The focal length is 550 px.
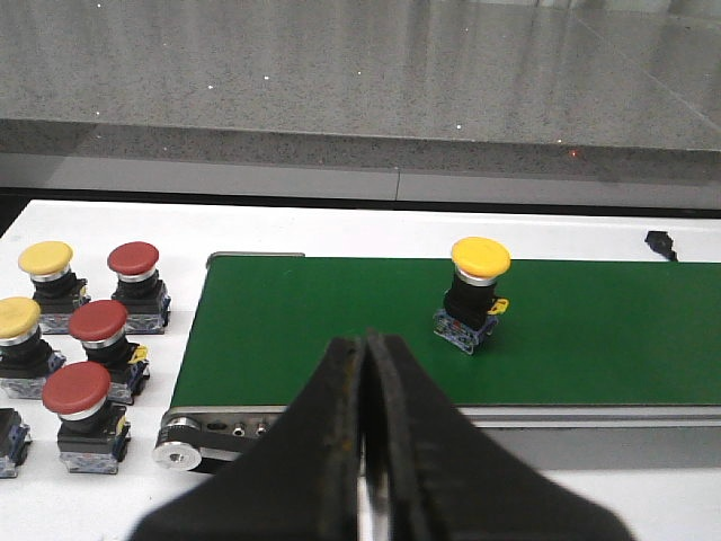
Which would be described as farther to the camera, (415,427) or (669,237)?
(669,237)

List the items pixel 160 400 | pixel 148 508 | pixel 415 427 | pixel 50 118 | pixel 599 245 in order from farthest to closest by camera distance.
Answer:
pixel 599 245, pixel 50 118, pixel 160 400, pixel 148 508, pixel 415 427

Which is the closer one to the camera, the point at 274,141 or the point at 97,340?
the point at 97,340

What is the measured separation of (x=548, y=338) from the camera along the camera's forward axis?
400 mm

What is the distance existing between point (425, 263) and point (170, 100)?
36.2cm

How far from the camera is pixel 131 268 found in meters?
0.43

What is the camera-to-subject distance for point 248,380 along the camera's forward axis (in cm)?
35.5

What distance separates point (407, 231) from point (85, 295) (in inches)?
12.82

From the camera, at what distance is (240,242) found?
1.911 ft

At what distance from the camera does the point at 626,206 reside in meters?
0.67

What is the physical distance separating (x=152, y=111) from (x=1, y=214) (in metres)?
0.22

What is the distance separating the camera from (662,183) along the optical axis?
64.1 centimetres

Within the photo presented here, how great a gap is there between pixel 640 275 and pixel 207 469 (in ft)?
1.21

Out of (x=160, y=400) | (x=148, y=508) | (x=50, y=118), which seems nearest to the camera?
(x=148, y=508)

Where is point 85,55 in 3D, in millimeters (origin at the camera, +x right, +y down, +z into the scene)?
(-362, -248, 729)

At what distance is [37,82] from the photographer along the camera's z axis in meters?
0.65

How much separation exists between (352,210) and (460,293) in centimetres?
30.4

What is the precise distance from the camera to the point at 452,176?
0.63m

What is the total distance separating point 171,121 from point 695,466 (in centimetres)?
55.8

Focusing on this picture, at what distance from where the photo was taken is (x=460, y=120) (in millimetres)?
636

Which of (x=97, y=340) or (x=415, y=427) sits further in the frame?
(x=97, y=340)

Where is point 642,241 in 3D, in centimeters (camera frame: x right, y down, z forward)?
(31.7, -0.4, 62.9)

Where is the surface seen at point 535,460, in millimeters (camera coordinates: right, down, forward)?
(125, 154, 400)
